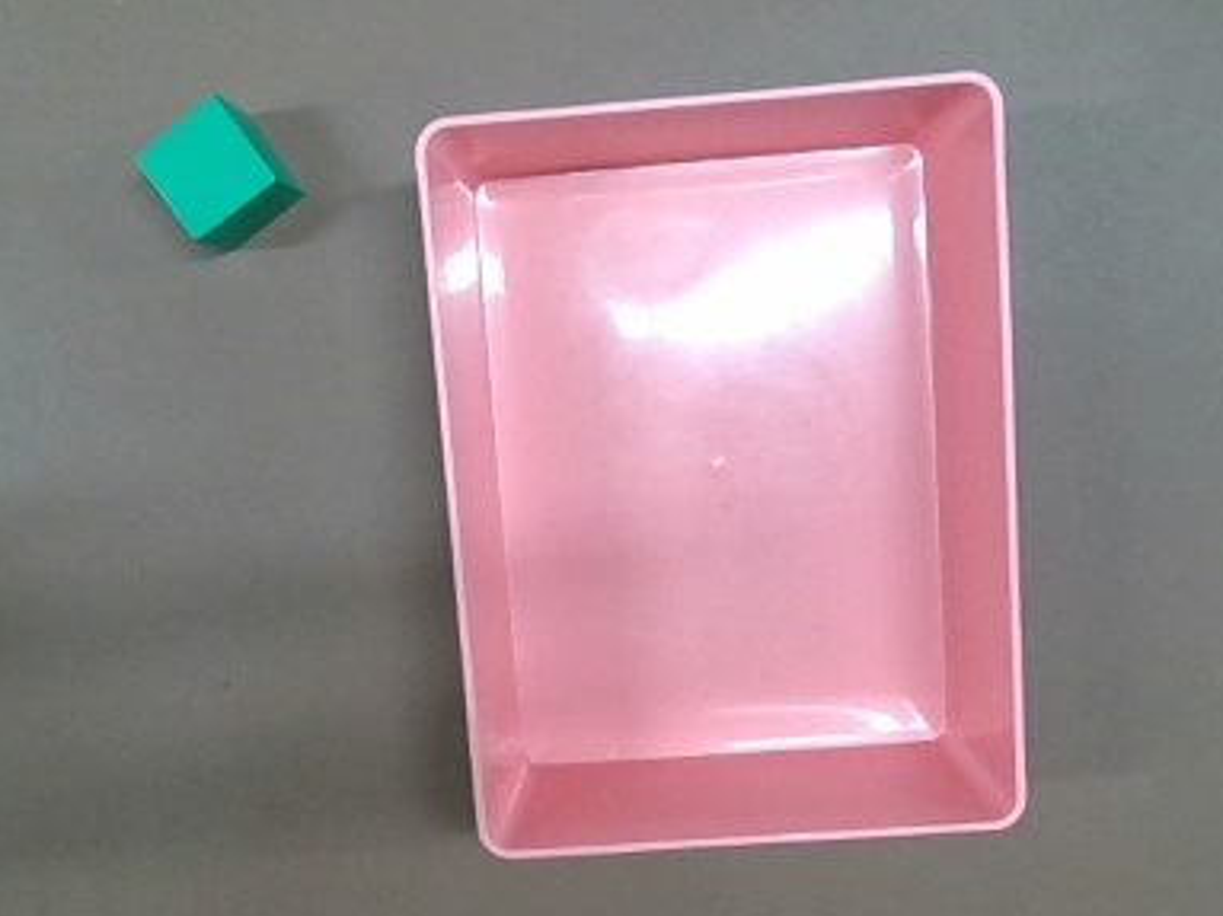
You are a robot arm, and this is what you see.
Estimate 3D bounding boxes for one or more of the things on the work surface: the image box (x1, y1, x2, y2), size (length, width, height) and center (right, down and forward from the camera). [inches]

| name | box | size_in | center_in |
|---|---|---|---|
| green cube | [137, 96, 303, 249] | [2.2, 2.1, 1.9] | [-7.2, -5.3, 23.5] |
| pink plastic tray | [418, 73, 1025, 855] | [12.9, 9.8, 3.1] | [2.1, 0.3, 23.0] |

